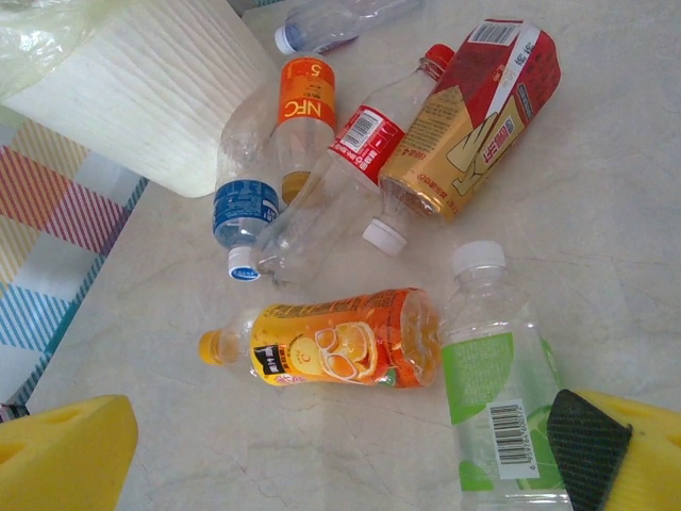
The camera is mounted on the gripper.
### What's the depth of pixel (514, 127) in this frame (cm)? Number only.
29.3

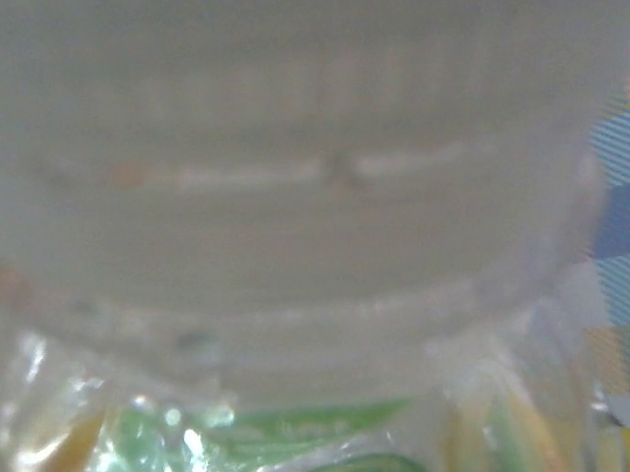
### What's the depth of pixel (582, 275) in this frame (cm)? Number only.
62.1

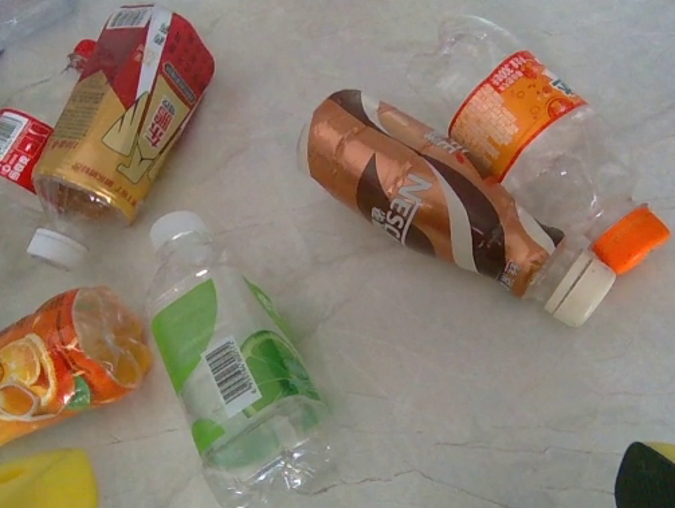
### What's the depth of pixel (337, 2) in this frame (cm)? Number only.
40.3

